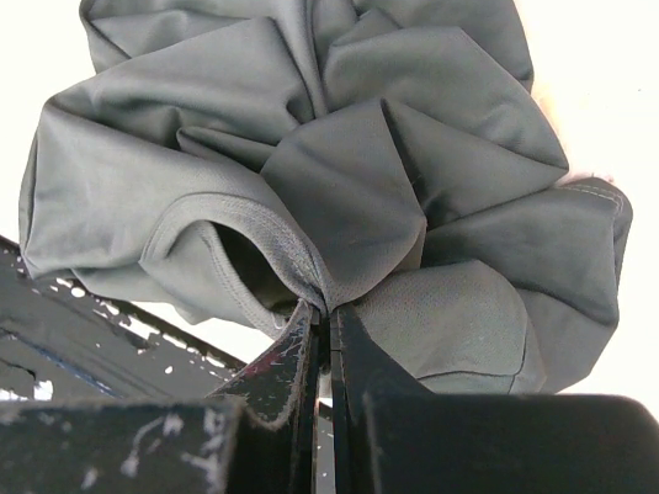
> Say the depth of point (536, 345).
21.6 cm
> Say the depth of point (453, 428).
3.3 cm
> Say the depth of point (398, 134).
21.8 cm
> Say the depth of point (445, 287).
19.1 cm
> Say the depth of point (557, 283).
22.7 cm
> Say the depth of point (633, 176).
22.8 cm
